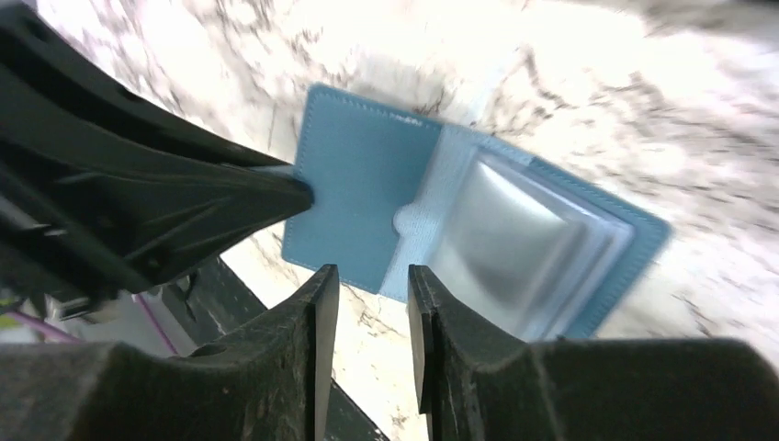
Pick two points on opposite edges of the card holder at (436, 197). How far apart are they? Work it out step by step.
Physical size ≈ 15.1 cm
Edge pixels: (294, 171), (636, 277)
Apparent size = √((636 - 294)² + (277 - 171)²) = 358 px
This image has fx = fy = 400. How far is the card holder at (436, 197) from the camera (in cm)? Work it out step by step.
Distance = focal length · physical size / apparent size = 400 · 15.1 / 358 = 16.9 cm
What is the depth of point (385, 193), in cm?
18.2
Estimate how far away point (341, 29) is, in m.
0.207
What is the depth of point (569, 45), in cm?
14.9
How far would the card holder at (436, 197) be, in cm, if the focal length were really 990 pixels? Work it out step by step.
Distance = focal length · physical size / apparent size = 990 · 15.1 / 358 = 41.8 cm
